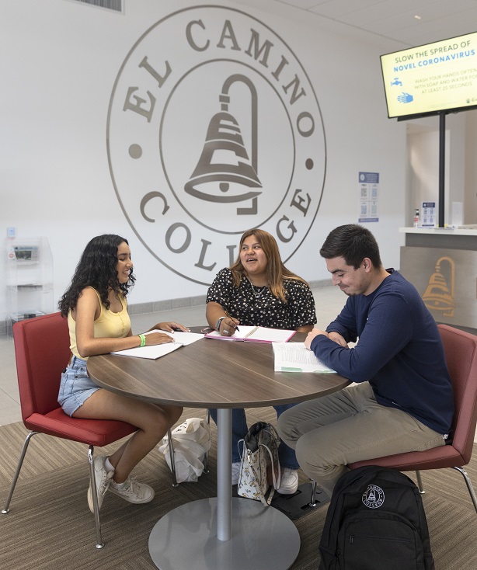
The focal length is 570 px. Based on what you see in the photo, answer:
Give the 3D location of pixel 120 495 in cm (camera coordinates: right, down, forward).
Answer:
(-50, 89, 240)

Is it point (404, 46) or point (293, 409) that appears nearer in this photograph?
point (293, 409)

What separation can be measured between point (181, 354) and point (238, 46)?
576 cm

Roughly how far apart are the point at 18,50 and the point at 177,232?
2.51 m

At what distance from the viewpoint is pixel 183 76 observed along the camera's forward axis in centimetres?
662

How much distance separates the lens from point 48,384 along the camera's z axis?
2.41 meters

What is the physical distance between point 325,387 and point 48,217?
4672 millimetres

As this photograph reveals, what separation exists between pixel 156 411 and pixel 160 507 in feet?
1.60

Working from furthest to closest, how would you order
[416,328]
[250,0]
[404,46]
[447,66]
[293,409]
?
[404,46] > [250,0] > [447,66] > [293,409] > [416,328]

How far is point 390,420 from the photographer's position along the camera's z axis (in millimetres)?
1982

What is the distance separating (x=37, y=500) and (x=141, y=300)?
415 centimetres

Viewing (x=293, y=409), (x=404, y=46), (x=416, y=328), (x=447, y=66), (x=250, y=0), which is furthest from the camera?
(x=404, y=46)

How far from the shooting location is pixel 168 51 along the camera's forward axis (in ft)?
21.2

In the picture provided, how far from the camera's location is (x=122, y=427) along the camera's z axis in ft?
7.34

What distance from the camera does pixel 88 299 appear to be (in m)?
2.32

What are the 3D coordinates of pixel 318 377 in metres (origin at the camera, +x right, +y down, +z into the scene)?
(0.28, 0.32, 1.96)

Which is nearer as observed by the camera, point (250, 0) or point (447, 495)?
point (447, 495)

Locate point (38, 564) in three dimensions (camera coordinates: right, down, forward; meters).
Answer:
(-0.73, 1.01, 2.07)

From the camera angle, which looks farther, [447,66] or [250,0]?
[250,0]

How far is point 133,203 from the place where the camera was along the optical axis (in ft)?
20.9

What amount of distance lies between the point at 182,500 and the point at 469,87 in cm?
464

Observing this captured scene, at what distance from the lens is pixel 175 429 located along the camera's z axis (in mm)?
2895

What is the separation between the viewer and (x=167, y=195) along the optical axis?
662 centimetres
